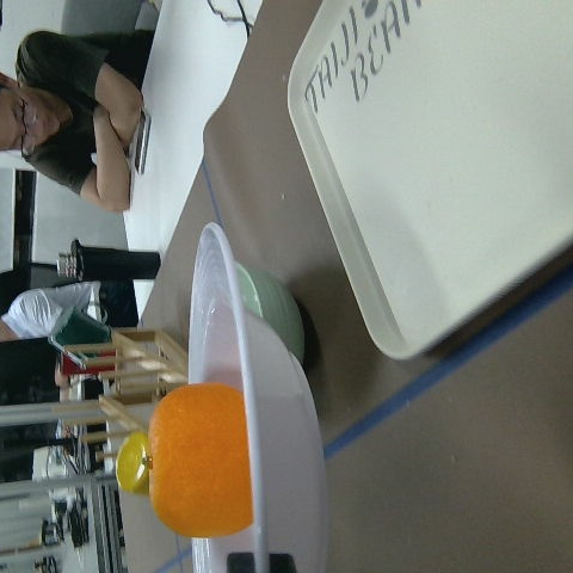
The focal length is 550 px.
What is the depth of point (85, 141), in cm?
154.5
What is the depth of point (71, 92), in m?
1.468
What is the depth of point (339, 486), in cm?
43.0
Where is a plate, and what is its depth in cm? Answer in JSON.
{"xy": [281, 458], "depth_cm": 15.3}
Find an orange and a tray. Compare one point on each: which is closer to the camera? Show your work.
Orange: at (199, 442), depth ~ 20.6 cm
Tray: at (443, 118), depth ~ 32.4 cm
Compare the depths: 20.6 < 32.4
Closer to the camera: orange
